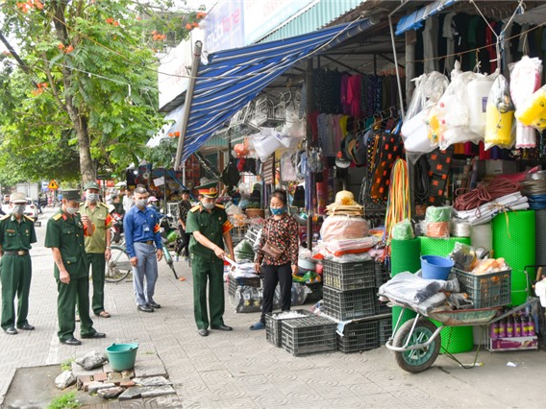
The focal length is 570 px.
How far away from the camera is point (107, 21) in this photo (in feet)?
33.9

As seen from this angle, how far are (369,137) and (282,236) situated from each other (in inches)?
73.9

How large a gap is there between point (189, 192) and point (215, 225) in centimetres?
941

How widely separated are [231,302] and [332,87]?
385 centimetres

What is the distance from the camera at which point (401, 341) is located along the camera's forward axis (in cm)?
532

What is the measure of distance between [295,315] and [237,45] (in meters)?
4.95

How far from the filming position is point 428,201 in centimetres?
725

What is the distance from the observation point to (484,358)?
5899 millimetres

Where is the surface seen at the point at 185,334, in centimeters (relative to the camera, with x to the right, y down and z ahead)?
(-115, 170, 743)

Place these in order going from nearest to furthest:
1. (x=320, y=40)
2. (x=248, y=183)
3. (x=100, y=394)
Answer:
(x=100, y=394)
(x=320, y=40)
(x=248, y=183)

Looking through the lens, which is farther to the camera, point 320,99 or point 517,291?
point 320,99

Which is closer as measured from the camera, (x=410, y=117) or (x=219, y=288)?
(x=410, y=117)

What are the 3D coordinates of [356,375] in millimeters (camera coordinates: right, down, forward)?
(817, 1686, 5596)

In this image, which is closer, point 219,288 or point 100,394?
point 100,394

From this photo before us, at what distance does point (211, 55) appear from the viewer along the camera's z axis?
6153 millimetres

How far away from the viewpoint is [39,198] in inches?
2322

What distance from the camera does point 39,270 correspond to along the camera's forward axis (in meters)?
14.9

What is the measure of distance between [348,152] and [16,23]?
695 centimetres

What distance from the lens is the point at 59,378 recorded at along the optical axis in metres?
5.73

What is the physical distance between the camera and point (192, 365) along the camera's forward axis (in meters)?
6.13

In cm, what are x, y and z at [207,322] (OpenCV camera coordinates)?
(-86, 153, 740)

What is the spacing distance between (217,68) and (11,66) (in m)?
6.28

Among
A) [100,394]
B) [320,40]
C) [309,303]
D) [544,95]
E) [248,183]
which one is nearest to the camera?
[544,95]
